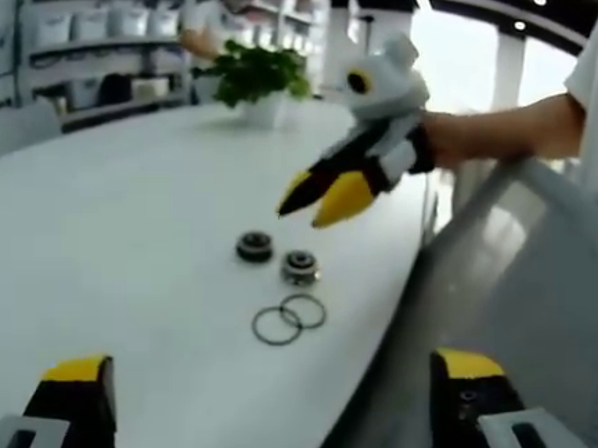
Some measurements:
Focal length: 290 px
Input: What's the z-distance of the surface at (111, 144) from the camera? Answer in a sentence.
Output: It's roughly 70 centimetres from the lens.
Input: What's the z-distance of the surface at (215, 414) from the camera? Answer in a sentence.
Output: It's roughly 17 centimetres from the lens.
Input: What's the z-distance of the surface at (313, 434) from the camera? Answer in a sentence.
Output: It's roughly 16 centimetres from the lens.
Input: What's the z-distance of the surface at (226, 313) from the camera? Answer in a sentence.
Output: It's roughly 26 centimetres from the lens.
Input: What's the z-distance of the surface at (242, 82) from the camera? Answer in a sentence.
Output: It's roughly 84 centimetres from the lens.
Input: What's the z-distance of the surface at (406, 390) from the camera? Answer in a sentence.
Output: It's roughly 20 centimetres from the lens.
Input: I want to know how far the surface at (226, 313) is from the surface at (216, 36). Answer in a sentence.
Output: They're about 161 centimetres apart.
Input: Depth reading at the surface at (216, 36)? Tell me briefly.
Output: Depth: 134 centimetres.
